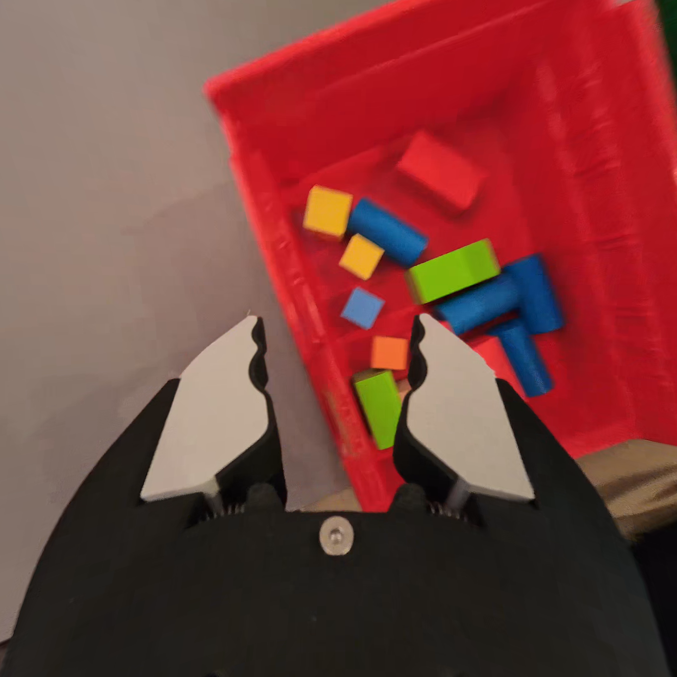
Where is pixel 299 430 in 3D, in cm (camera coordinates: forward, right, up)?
(26.4, -3.6, -8.6)

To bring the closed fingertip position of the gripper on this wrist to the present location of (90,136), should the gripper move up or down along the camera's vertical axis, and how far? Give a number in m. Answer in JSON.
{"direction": "up", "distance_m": 0.157}

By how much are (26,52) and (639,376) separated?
52.5cm

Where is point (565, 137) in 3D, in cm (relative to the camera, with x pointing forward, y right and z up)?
(18.8, 15.1, 13.3)

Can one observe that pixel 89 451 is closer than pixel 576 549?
No

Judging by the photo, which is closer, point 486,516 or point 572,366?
point 486,516

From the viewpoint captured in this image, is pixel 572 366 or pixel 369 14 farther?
pixel 572 366

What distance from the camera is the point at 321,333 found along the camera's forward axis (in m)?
0.200

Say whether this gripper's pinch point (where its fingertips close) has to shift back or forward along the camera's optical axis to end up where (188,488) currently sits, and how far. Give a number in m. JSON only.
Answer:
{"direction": "back", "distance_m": 0.083}

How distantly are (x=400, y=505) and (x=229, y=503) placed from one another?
0.039 m

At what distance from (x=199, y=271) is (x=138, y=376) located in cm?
11.1

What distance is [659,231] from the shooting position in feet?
0.523

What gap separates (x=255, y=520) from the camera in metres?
0.051

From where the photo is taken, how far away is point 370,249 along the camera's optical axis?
0.220 meters

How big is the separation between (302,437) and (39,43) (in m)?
0.388

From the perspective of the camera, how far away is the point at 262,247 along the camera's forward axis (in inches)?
5.70

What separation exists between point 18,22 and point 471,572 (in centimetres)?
43.5

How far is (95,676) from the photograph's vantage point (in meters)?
0.036

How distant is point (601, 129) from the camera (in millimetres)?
168

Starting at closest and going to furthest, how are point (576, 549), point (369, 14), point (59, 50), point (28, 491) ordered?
1. point (576, 549)
2. point (369, 14)
3. point (59, 50)
4. point (28, 491)

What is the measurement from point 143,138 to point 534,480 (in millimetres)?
332

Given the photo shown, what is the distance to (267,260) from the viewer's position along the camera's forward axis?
0.147 metres

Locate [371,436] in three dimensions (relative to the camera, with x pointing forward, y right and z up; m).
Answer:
(0.237, 0.028, -0.082)

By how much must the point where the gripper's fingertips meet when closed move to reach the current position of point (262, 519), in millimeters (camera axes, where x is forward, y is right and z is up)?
(-92, -14, -43)

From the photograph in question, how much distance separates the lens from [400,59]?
0.513 feet

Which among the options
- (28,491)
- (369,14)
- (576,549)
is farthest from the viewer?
(28,491)

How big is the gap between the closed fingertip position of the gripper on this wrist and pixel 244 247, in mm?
148
